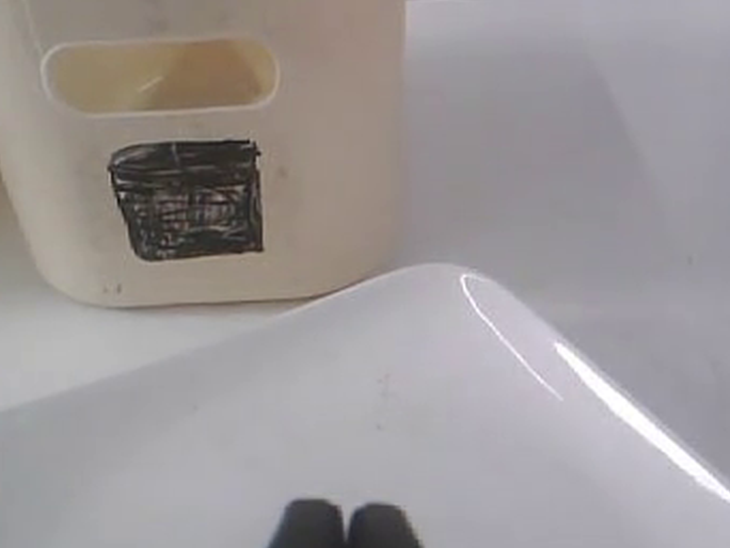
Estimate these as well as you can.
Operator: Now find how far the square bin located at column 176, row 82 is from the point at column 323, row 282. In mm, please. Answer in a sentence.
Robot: It comes to 213 millimeters.
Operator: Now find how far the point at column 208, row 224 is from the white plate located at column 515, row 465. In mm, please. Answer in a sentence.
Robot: It comes to 141 millimeters.
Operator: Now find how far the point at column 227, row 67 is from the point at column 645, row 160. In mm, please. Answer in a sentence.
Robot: It comes to 235 millimeters.
